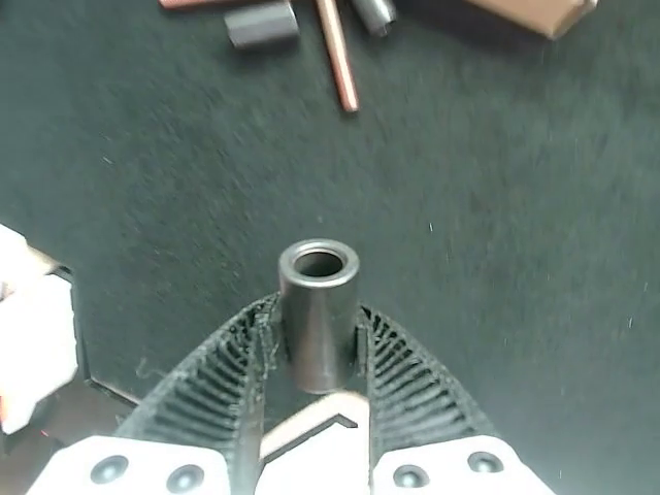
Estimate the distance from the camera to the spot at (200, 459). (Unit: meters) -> Around 0.074 m.
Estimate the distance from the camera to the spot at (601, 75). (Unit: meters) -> Around 0.242 m.
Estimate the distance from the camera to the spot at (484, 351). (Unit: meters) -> Around 0.247 m.
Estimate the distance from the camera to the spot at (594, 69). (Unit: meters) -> Around 0.242 m.
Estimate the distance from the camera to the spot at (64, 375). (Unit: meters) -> Around 0.264 m.
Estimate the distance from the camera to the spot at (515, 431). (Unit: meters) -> Around 0.246 m.
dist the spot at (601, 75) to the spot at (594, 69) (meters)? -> Around 0.005 m.
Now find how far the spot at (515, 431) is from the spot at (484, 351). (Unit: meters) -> Around 0.044 m.
